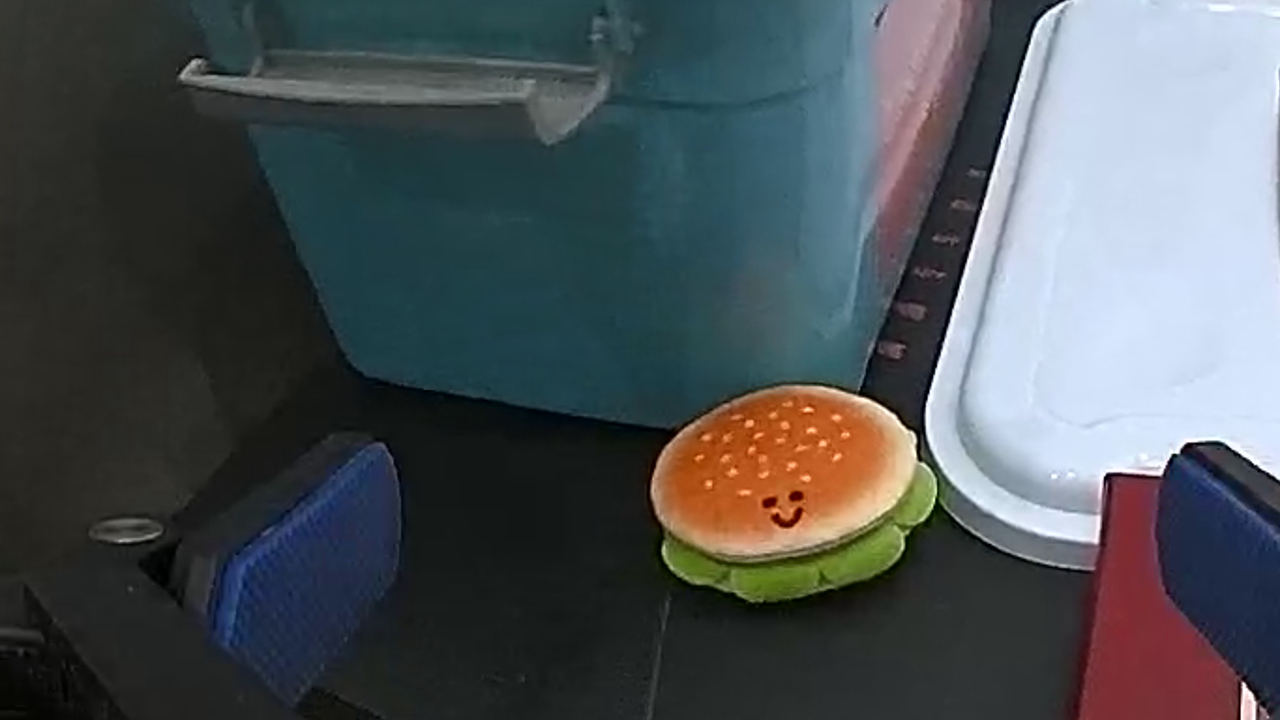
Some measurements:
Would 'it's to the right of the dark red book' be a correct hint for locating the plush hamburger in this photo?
no
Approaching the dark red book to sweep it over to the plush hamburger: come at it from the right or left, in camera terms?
right
